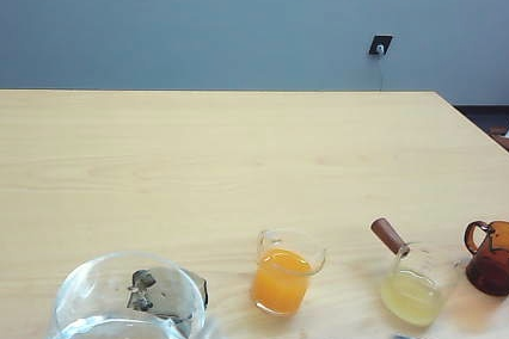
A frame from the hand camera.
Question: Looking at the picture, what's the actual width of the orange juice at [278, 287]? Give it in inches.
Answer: That'd be about 1.8 inches.

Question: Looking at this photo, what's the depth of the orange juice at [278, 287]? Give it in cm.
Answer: Estimated at 48.8 centimetres.

